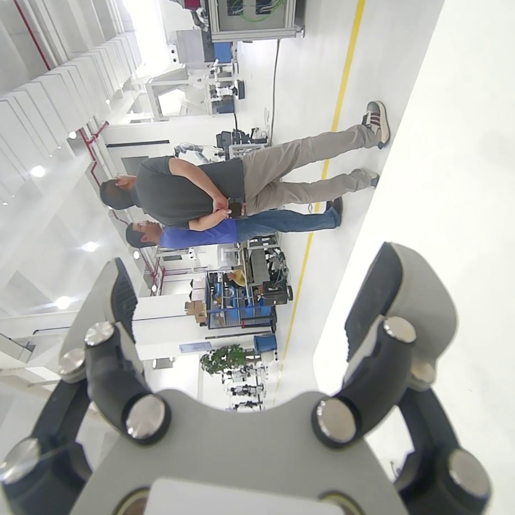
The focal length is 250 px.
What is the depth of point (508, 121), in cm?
23.1
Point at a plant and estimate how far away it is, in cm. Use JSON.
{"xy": [230, 356], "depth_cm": 588.5}
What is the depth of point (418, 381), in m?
0.071
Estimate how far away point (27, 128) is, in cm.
270.9
